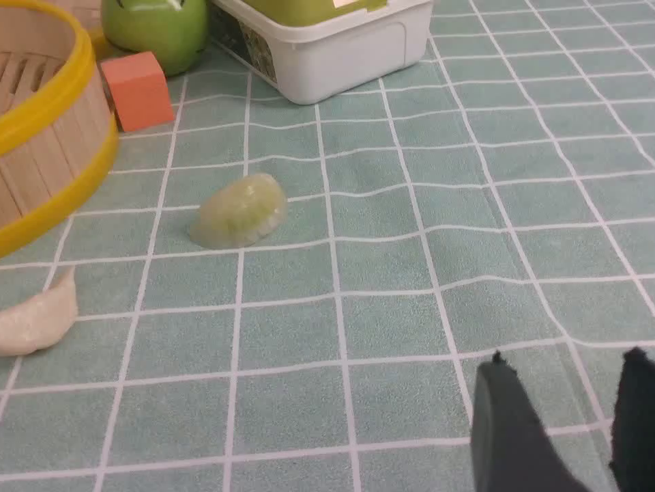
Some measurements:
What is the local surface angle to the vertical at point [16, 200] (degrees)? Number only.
2

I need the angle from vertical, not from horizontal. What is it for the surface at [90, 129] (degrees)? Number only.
1

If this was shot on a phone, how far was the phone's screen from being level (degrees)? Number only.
48

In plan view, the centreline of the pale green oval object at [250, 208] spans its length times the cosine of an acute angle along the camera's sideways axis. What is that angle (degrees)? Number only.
26

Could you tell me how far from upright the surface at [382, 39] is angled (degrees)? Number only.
9

